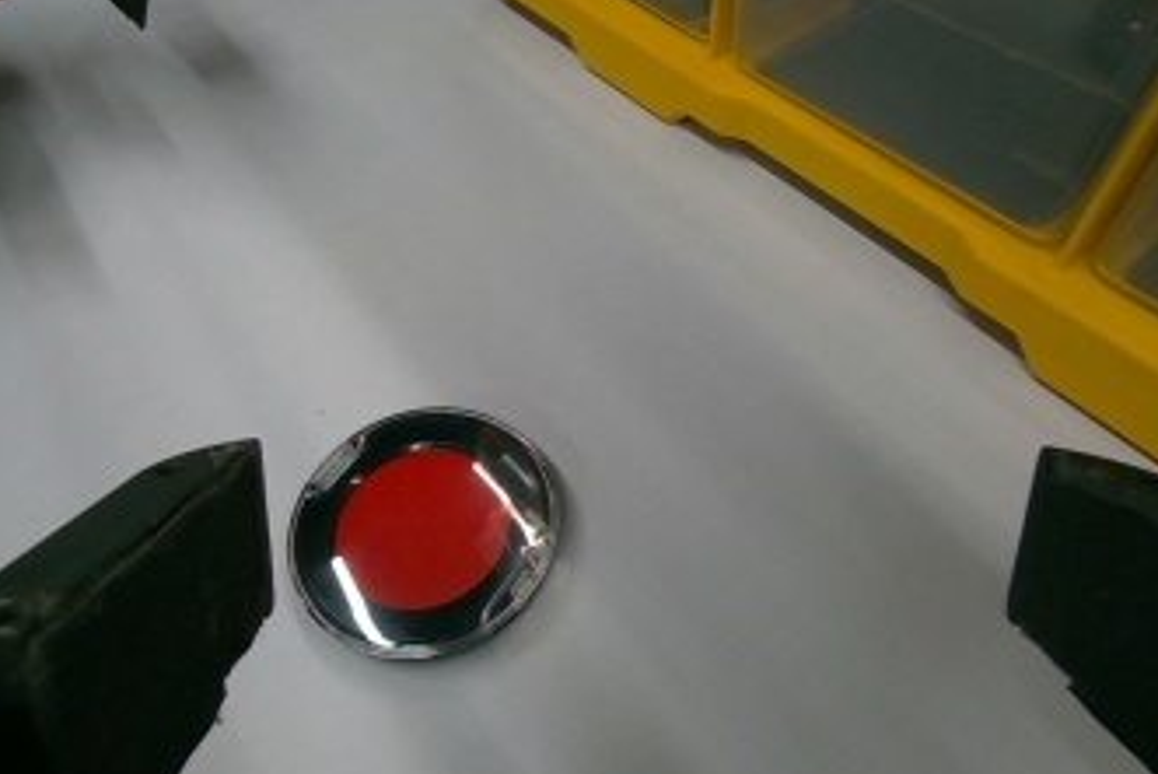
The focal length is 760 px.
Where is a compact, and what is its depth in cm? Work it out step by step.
Position in the image: (425, 509)
Endpoints: (292, 534), (558, 534)
Apparent span = 558 - 292 = 266 px
Actual span ≈ 6.1 cm
Depth = focal length × actual span / apparent span = 760 × 6.1 / 266 = 17.4 cm
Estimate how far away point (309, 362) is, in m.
0.213
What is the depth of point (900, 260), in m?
0.215
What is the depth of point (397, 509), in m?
0.175
